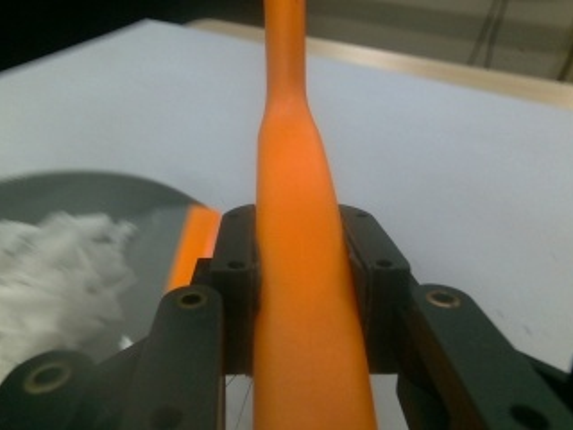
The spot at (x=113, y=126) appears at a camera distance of 29 centimeters.
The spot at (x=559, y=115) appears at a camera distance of 29 centimeters.
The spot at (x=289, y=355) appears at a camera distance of 7 centimeters.
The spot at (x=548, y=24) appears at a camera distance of 114 centimeters.
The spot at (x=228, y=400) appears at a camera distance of 13 centimeters.
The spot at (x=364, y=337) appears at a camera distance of 8 centimeters.
